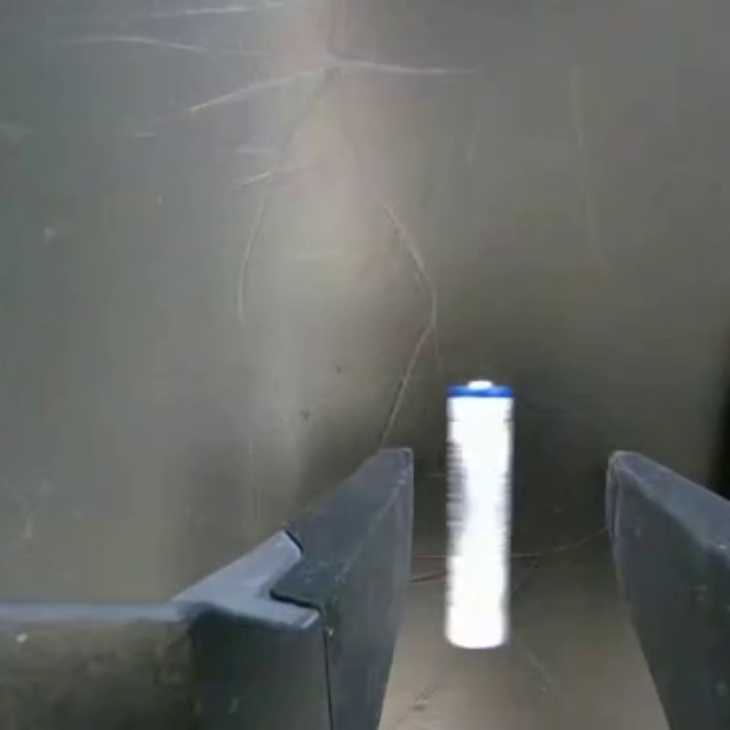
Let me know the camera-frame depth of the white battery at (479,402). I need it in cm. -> Around 11 cm.
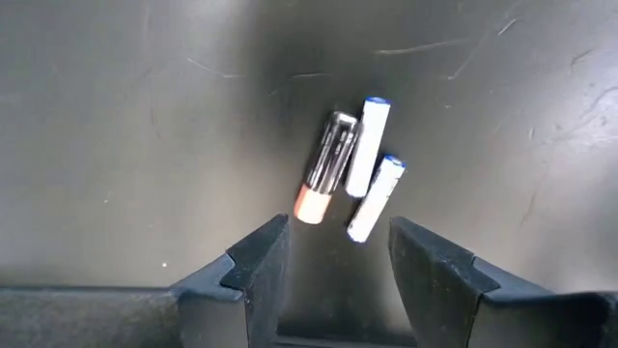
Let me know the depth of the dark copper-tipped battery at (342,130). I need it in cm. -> Around 13 cm.
